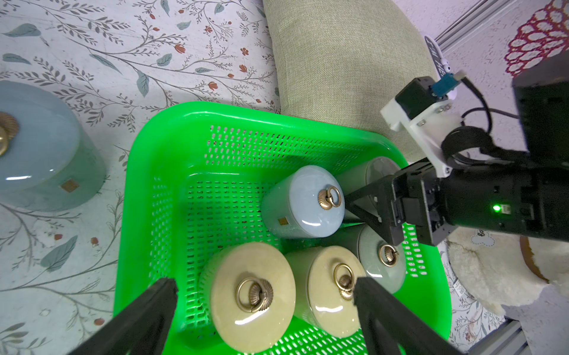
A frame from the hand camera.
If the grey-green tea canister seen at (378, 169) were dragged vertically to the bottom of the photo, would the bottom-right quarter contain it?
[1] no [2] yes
2
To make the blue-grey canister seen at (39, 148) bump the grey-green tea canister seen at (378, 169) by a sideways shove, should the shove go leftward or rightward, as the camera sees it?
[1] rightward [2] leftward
1
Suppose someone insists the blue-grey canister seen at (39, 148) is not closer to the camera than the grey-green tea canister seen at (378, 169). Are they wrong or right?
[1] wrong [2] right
1
